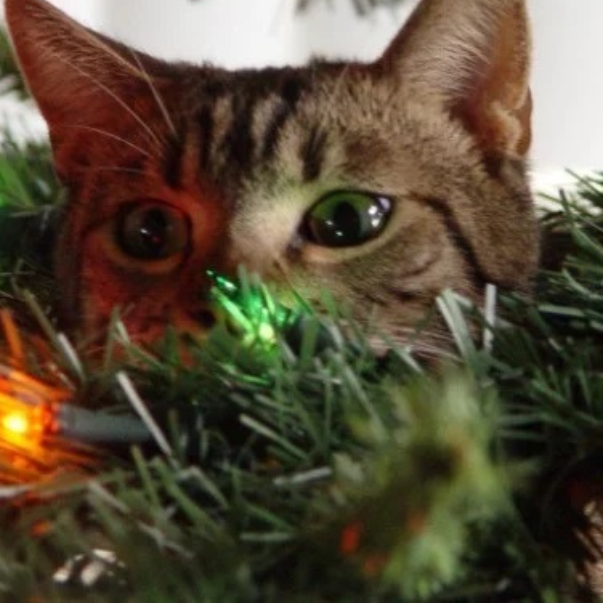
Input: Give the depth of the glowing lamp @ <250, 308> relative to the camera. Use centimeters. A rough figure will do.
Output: 32 centimeters
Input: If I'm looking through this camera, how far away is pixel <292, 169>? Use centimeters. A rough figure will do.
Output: 38 centimeters
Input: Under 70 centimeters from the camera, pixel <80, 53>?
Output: yes
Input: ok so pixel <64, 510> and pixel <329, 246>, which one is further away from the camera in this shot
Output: pixel <329, 246>
